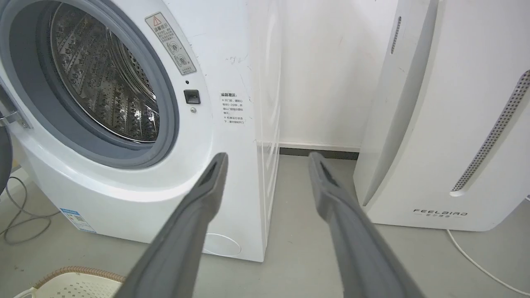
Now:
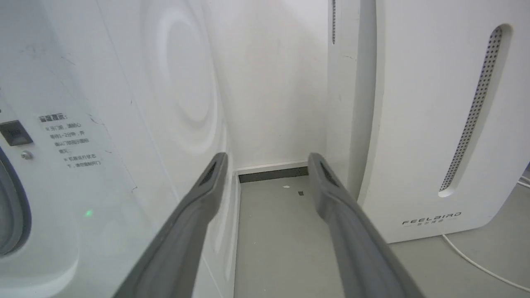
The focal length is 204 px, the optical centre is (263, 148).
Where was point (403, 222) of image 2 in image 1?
[414, 210]
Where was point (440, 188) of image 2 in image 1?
[453, 188]
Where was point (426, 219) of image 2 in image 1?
[435, 212]
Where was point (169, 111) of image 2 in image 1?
[265, 93]
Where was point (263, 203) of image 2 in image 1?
[296, 174]
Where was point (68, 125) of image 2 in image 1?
[235, 100]
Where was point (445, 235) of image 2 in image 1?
[449, 230]
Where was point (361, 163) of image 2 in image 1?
[391, 155]
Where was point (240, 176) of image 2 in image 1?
[281, 148]
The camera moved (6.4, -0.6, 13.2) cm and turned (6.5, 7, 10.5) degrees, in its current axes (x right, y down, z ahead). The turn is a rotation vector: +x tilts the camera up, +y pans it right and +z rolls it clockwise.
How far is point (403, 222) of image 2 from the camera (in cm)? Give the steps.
Match in image 1: (414, 210)
Lens distortion: small
Without the rotation = (414, 210) rotated by (-6.5, -7, -10.5) degrees = (393, 204)
Disparity in y = 204 - 222 = -18 px
Pixels from centre = 204 - 148 = 56 px
Depth = (focal length * move down - pixels from centre * move ahead) / disparity = (204 * (-0.6) - 56 * 13.2) / (-18) = (-122.4 - 739.2) / (-18) = -861.6 / (-18) = 47.9 cm
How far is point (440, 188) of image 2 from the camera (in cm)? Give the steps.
Match in image 1: (453, 188)
Lens distortion: too large to triangulate
Depth ≈ 42.3 cm
